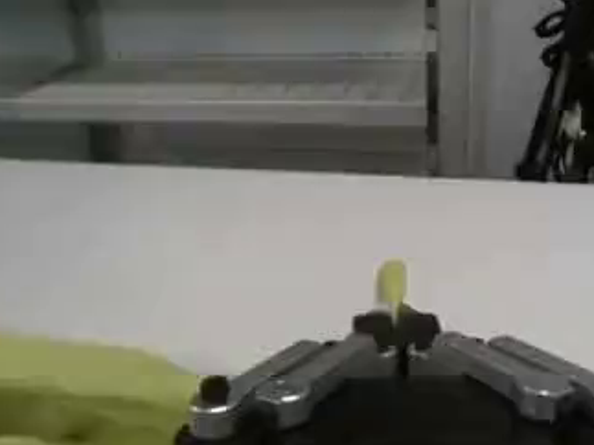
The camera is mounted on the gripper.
Give the 3D distance separating pixel <578, 10> and pixel <8, 122>. (Unit: millimetres)
1173 mm
Give the 3D distance separating pixel <192, 368> and pixel <68, 219>. (Unit: millimetres)
264 mm
Give the 3D distance separating pixel <342, 87> and pixel <171, 206>. (Unit: millimetres)
668 mm
distance camera pixel <578, 10>
(Unit: millimetres)
943 mm
Pixel <192, 368> is less than 600 mm from camera, true?
yes
What is the distance between the camera and pixel <171, 206> (millimetres)?
565 mm
Find the distance between pixel <342, 87> and the camera. (Unit: millimetres)
1154 mm
Please report the distance between the lens and pixel <8, 122>. (Unit: millimetres)
1386 mm
